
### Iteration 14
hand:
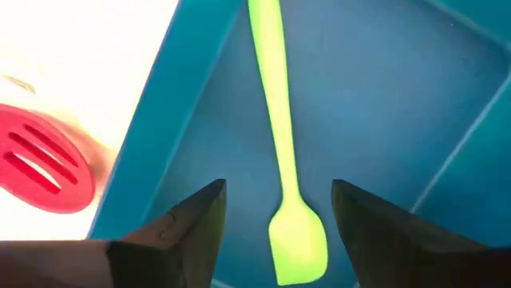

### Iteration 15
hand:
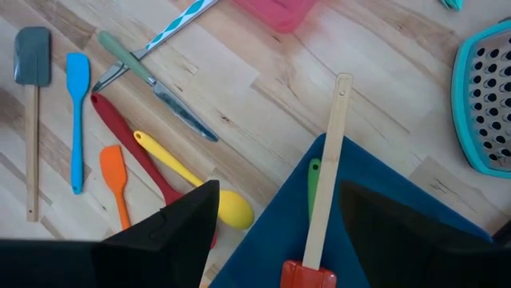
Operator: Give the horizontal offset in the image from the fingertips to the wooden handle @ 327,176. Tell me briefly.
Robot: Should be 0.061 m to the right.
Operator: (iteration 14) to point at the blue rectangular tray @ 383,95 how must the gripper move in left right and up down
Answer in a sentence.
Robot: Go 0.068 m to the right and 0.029 m up.
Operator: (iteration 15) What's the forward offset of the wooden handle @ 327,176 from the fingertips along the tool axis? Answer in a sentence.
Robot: The wooden handle @ 327,176 is 0.133 m ahead.
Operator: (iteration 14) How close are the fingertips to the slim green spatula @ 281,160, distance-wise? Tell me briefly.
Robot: About 0.059 m.
